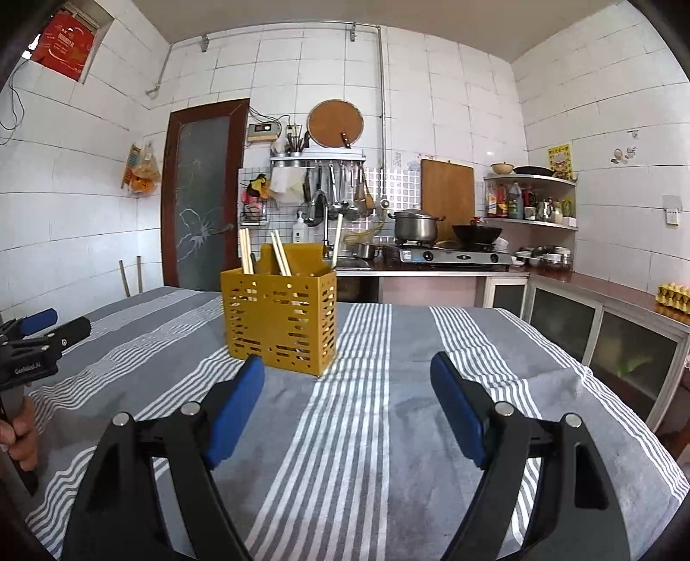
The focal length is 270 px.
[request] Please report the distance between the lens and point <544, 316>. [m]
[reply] 1.157 m
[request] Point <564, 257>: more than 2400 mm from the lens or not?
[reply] no
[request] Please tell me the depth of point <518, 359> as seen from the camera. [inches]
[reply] 12.9 in
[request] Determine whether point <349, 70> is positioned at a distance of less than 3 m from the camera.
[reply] yes
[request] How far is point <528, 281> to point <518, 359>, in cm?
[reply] 122.6 cm
